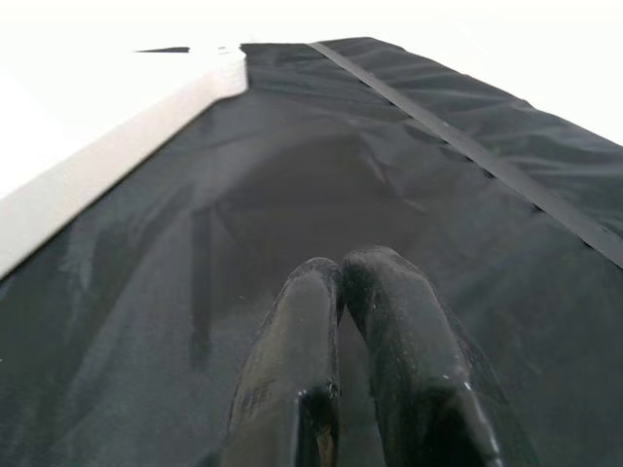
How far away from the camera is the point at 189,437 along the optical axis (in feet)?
0.354

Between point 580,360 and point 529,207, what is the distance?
8.8 cm

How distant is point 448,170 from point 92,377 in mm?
191

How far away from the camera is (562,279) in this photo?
5.88 inches

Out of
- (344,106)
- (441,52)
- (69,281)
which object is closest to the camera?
(69,281)

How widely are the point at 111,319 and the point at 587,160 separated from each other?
0.825ft

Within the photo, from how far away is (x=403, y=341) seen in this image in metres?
0.061

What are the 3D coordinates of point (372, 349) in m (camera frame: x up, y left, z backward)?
(-0.022, -0.011, -0.072)

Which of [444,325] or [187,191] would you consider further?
[187,191]

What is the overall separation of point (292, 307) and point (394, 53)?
42.9cm

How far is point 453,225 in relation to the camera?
0.584 feet

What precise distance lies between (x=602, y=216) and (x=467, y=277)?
0.082m

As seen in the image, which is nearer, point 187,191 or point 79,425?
point 79,425

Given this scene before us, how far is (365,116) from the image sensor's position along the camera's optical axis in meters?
0.290

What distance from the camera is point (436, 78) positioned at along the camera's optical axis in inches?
13.83

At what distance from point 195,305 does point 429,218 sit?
0.110 metres

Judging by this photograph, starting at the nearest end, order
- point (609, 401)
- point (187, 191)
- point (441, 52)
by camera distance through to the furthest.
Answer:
point (609, 401) < point (187, 191) < point (441, 52)

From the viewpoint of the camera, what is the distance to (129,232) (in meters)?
0.183

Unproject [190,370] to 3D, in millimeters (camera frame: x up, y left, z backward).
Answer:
(-45, 39, -126)

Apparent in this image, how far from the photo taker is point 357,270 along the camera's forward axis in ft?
0.314

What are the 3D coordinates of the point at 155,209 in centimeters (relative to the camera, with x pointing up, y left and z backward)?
(1.0, 7.8, -19.7)

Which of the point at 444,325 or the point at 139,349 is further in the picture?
the point at 139,349

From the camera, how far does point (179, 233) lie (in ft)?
0.593
